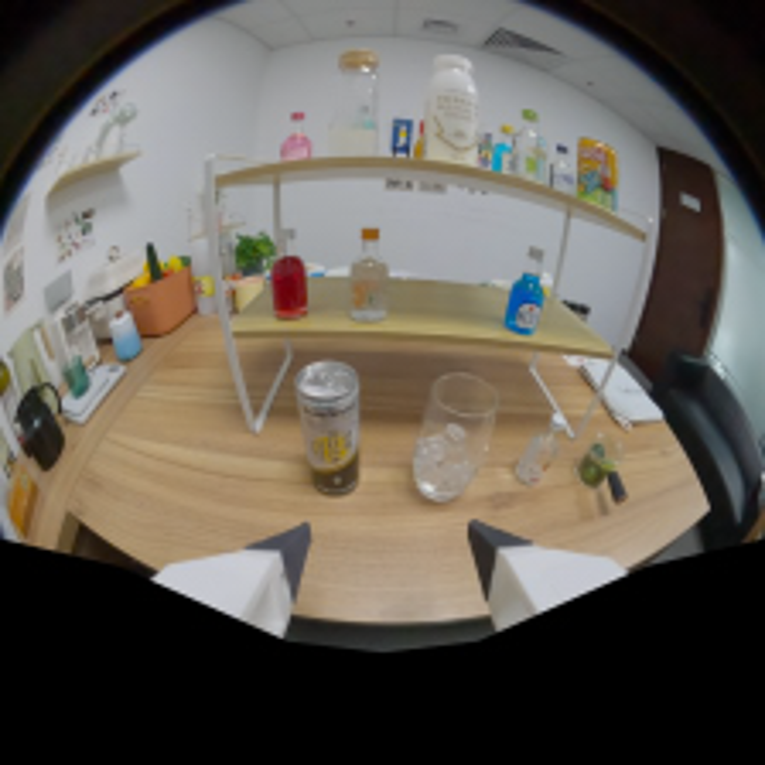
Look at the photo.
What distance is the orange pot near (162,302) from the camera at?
From where the picture was taken, the orange pot near (162,302) is about 56.9 centimetres away.
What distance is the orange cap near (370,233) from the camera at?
From where the picture was taken, the orange cap near (370,233) is about 26.4 centimetres away.
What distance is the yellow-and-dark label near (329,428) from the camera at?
From where the picture was taken, the yellow-and-dark label near (329,428) is about 25.0 centimetres away.
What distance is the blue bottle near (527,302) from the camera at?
From where the picture was taken, the blue bottle near (527,302) is about 28.6 centimetres away.
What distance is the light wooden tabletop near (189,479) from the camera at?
From where the picture was taken, the light wooden tabletop near (189,479) is about 30.8 centimetres away.
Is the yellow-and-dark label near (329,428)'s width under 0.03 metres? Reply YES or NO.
NO
